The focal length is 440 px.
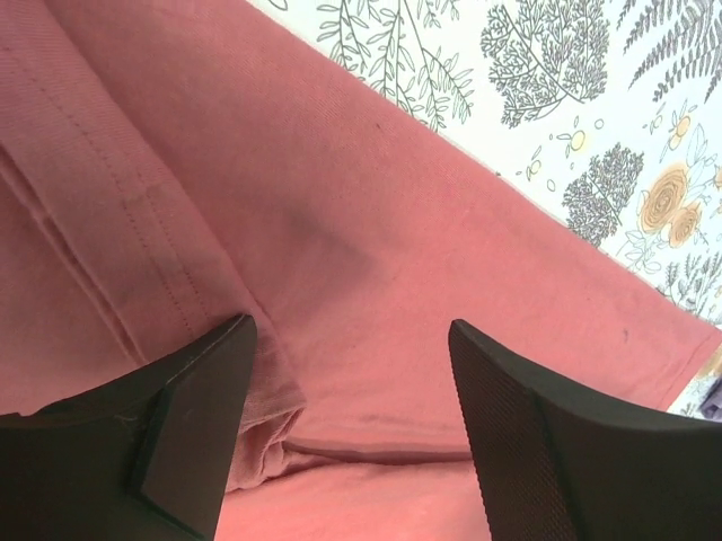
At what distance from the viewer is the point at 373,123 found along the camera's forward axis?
0.150 m

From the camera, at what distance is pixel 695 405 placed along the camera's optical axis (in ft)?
1.502

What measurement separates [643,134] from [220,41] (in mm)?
207

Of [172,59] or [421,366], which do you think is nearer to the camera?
[172,59]

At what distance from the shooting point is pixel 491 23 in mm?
154

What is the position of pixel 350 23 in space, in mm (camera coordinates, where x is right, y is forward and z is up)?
(-1, 132, 76)

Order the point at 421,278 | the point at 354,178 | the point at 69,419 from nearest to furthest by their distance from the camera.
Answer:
the point at 69,419 < the point at 354,178 < the point at 421,278

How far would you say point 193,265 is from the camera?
0.432ft

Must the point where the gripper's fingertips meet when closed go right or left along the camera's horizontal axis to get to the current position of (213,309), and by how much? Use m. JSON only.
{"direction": "left", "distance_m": 0.042}

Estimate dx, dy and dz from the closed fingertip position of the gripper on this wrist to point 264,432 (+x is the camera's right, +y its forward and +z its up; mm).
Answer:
(-30, 8, -38)

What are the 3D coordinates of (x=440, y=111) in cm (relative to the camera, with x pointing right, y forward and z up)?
(3.2, 16.0, 5.9)

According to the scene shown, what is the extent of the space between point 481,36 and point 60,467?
0.551ft

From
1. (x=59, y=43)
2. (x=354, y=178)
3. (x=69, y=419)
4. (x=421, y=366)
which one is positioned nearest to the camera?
(x=69, y=419)

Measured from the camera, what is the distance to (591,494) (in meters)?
0.061

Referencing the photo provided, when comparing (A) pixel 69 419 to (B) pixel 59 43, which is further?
(B) pixel 59 43

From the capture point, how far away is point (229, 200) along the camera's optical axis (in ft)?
0.440

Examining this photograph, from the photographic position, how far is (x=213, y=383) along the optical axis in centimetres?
11.1

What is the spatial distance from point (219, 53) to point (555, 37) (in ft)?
0.422

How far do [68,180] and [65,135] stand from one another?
1.1 centimetres

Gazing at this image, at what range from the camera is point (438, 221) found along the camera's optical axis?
180 mm

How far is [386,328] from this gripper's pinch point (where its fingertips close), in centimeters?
4.5

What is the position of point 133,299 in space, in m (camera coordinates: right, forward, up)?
(-0.062, 0.125, -0.007)

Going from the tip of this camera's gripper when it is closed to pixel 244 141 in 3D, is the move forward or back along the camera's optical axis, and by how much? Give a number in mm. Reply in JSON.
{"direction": "back", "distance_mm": 18}

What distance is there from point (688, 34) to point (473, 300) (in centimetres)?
15.8

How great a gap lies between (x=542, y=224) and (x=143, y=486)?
0.198 m

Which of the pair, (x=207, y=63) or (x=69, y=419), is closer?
(x=69, y=419)

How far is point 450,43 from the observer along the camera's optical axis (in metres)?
0.150
